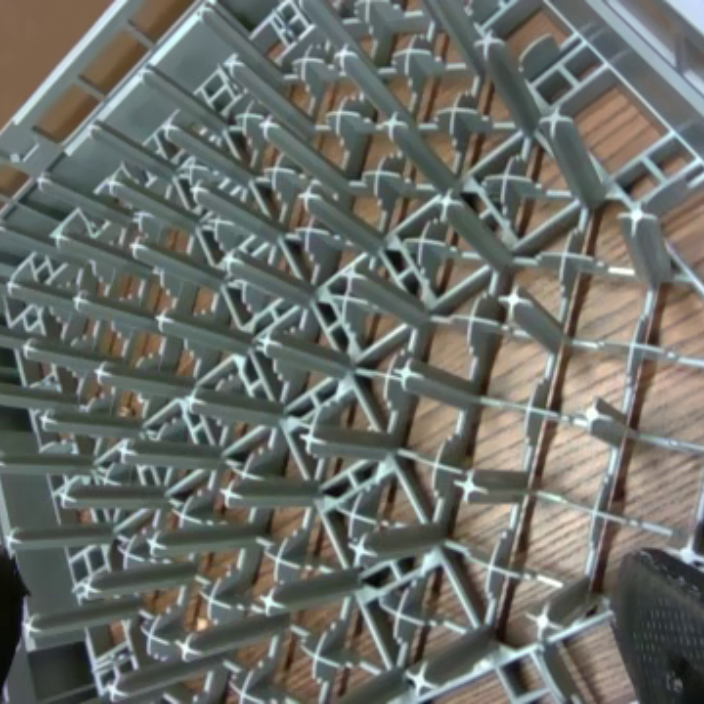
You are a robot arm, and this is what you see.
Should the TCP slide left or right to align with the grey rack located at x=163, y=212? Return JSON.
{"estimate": "left"}
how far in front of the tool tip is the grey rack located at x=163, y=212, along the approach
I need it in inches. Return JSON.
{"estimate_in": 14.8}
